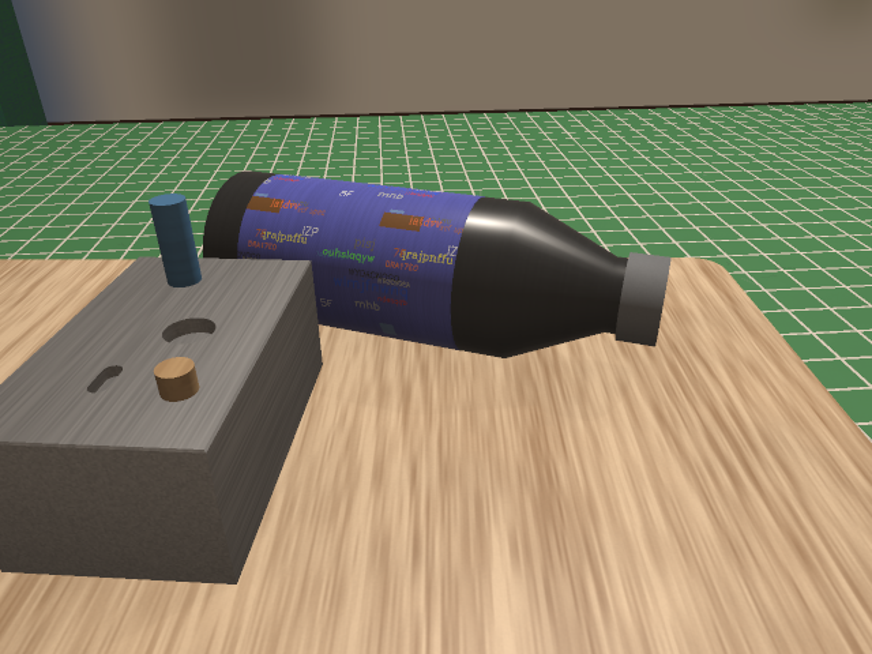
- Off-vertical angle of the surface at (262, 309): 90°
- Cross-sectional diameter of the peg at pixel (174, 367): 9 millimeters
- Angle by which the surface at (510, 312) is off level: 87°
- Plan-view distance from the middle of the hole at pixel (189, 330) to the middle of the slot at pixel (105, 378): 26 millimeters
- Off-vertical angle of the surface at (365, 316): 20°
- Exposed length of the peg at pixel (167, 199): 26 millimeters
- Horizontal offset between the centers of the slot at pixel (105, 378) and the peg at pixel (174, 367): 20 millimeters
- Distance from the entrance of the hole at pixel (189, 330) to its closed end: 5 millimeters
